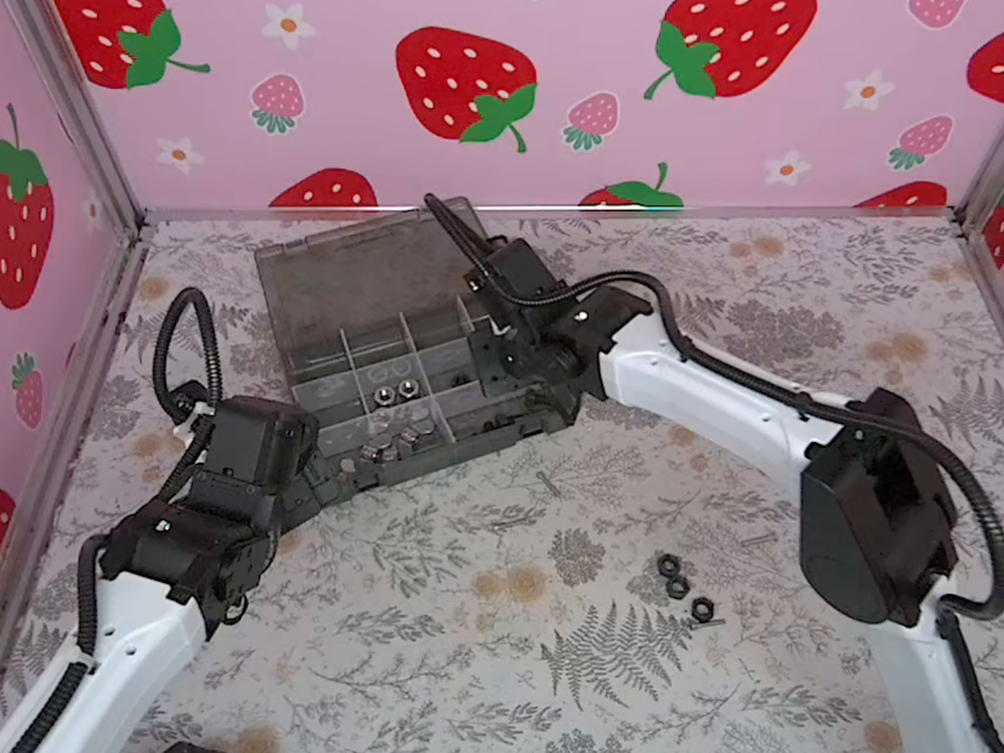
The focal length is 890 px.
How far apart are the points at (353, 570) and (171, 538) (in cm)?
38.6
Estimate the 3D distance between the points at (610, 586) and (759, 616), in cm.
15.0
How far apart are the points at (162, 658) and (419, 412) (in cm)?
52.8
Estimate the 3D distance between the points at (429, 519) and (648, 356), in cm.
41.1
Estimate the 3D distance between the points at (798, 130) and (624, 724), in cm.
76.5
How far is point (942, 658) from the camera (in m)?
0.594
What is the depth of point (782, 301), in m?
1.145
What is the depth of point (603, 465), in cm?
99.1
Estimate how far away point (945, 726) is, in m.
0.614
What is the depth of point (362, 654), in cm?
86.1
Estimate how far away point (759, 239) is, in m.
1.214
